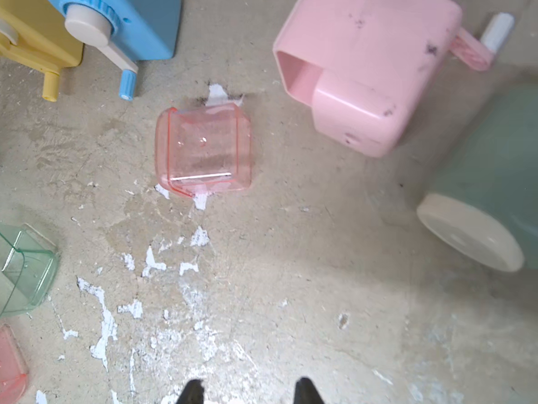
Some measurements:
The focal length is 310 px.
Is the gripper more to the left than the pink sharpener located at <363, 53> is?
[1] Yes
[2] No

1

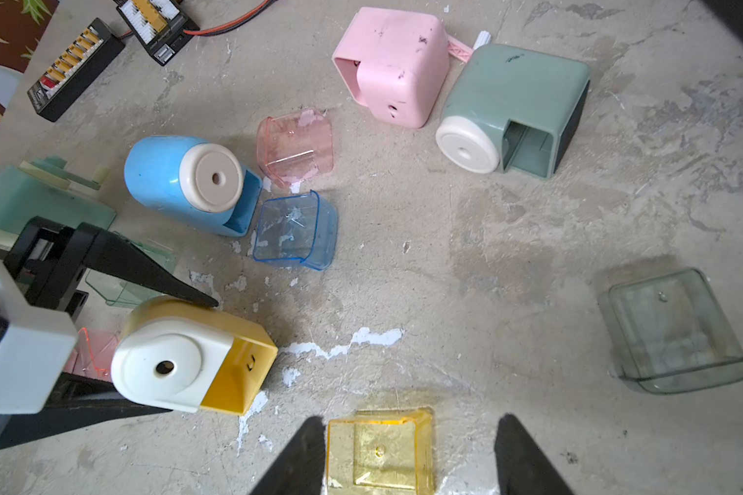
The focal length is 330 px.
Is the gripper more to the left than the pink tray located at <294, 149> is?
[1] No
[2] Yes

1

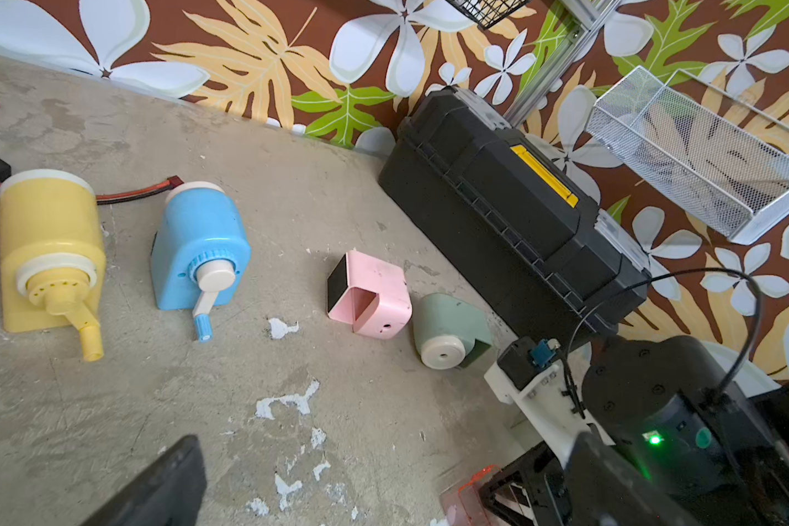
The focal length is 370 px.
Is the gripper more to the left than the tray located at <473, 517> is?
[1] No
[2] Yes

2

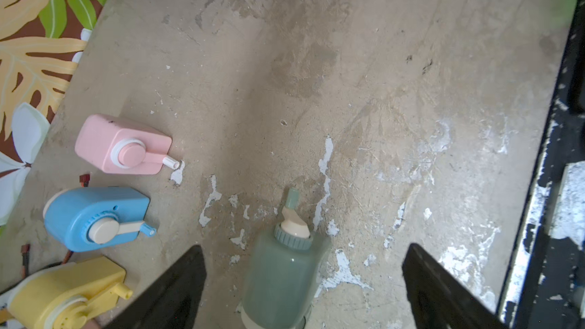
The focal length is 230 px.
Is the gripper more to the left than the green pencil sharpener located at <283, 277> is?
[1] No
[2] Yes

1

